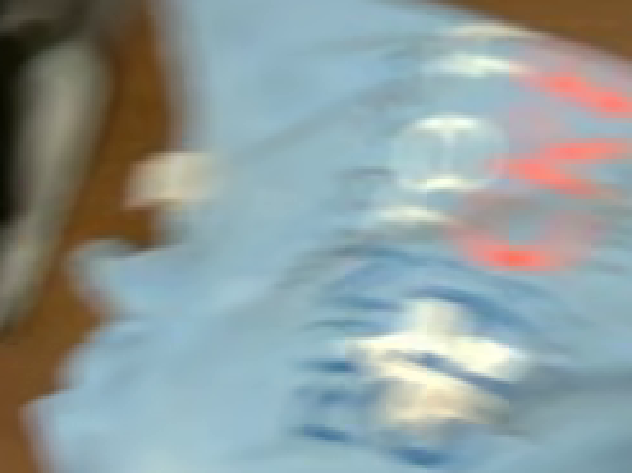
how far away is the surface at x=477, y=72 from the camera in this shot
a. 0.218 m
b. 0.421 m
b. 0.421 m
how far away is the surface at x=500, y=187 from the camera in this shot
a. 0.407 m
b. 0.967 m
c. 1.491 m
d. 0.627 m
a. 0.407 m
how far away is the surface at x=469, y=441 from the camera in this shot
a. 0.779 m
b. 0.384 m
b. 0.384 m
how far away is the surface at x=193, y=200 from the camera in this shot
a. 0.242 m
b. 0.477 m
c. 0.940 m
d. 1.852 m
b. 0.477 m
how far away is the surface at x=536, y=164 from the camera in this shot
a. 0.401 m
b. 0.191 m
a. 0.401 m
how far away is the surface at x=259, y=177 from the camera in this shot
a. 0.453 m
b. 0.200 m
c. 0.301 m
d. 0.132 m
a. 0.453 m
